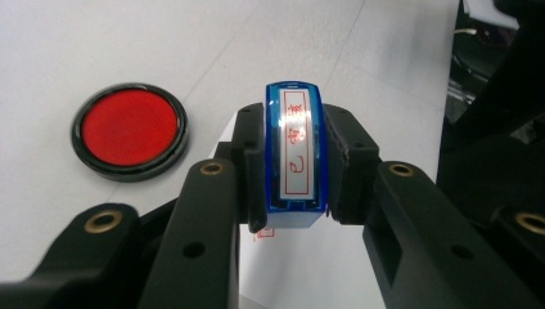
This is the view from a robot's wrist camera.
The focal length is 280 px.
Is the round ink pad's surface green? No, it's red.
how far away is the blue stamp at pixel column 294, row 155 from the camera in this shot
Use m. 0.085
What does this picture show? A black gripper holds a blue stamp with a red-lettered label over a sheet of white paper on a pale table, with a round red ink pad to the left.
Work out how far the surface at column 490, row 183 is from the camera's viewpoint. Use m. 0.232
